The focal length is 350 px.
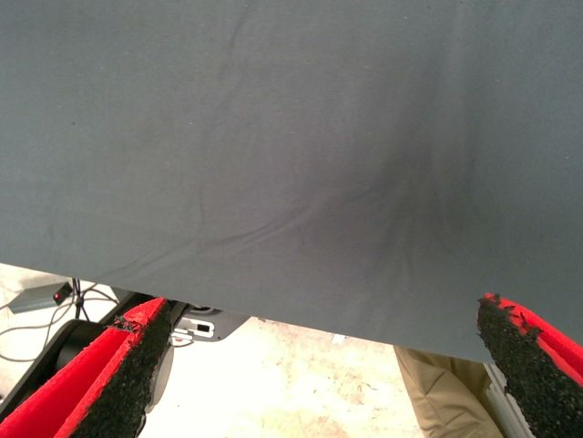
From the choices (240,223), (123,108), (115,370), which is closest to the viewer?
(115,370)

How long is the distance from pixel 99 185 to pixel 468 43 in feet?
0.91

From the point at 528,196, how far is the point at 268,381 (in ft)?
5.38

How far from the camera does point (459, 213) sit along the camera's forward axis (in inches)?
10.44

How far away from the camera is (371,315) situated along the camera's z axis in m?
0.32

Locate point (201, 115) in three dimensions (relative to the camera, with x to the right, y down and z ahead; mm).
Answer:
(-66, -68, 242)

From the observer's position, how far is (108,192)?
0.27 metres

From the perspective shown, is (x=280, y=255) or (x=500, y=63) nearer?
(x=500, y=63)

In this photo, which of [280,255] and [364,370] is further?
[364,370]

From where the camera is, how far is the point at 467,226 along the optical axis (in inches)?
10.62

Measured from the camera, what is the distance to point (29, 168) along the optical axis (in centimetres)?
26.4

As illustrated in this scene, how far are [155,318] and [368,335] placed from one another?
27.4cm

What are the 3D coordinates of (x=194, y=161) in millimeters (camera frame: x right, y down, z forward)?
(-75, -39, 257)

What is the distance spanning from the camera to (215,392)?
5.588ft

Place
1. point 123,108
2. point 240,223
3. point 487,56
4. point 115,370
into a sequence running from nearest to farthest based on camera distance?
point 115,370
point 487,56
point 123,108
point 240,223

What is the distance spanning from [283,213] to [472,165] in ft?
0.47

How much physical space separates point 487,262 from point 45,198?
1.178ft

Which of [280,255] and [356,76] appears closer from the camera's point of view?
[356,76]

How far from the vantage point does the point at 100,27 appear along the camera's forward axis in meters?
0.22

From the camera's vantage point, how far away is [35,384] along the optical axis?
0.51m

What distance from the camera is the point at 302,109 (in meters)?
0.24

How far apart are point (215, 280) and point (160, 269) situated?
4.8cm

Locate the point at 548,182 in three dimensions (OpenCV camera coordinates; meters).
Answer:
(0.183, -0.023, 0.252)
